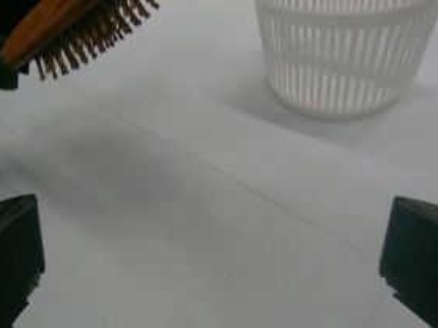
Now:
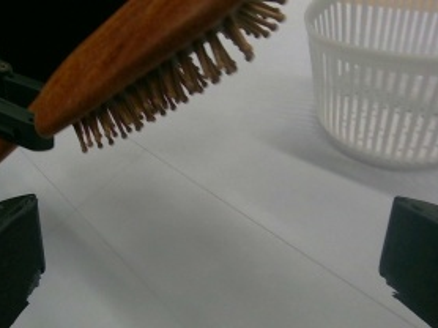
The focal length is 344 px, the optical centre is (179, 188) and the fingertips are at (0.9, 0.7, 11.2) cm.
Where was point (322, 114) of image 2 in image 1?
[270, 75]
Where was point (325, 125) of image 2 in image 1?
[272, 84]
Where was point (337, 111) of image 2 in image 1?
[281, 69]
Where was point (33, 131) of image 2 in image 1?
[3, 69]
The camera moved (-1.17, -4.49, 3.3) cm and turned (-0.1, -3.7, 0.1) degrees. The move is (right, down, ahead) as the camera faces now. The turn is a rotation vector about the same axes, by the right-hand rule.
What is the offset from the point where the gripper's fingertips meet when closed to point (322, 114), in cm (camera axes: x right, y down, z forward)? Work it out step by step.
Match in image 1: (270, 75)
Lens distortion: small
Without the rotation = (270, 75) rotated by (0.1, 3.7, -0.1) degrees = (294, 72)
Disparity in y = 72 - 114 = -42 px
Pixels from centre = 72 - 188 = -116 px
Depth = (focal length * move down - pixels from centre * move ahead) / disparity = (344 * (-4.49) - (-116) * 3.3) / (-42) = (-1544.56 - (-382.8)) / (-42) = -1161.76 / (-42) = 27.7 cm
Right of the camera = (x - centre x) * depth / focal length = (322 - 179) * 27.7 / 344 = 11.5 cm
Down from the camera = (y - centre y) * depth / focal length = (114 - 188) * 27.7 / 344 = -6.0 cm
From the fingertips = (right, down, depth) - fingertips = (11.5, -6.0, 27.7) - (0.9, 0.7, 11.2) = (10.6, -6.7, 16.5) cm
Is that point where the fingertips would close? no
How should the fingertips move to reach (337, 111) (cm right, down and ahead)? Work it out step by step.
Match in image 1: (281, 69)
Lens distortion: small
Without the rotation = (281, 69) rotated by (0.1, 3.7, -0.1) degrees = (306, 66)
Disparity in y = 66 - 111 = -45 px
Pixels from centre = 66 - 188 = -122 px
Depth = (focal length * move down - pixels from centre * move ahead) / disparity = (344 * (-4.49) - (-122) * 3.3) / (-45) = (-1544.56 - (-402.6)) / (-45) = -1141.96 / (-45) = 25.4 cm
Right of the camera ~ 11.8 cm
Down from the camera ~ -5.8 cm
From the fingertips = (right, down, depth) - fingertips = (11.8, -5.8, 25.4) - (0.9, 0.7, 11.2) = (10.9, -6.5, 14.2) cm
Is that point where the fingertips would close? no
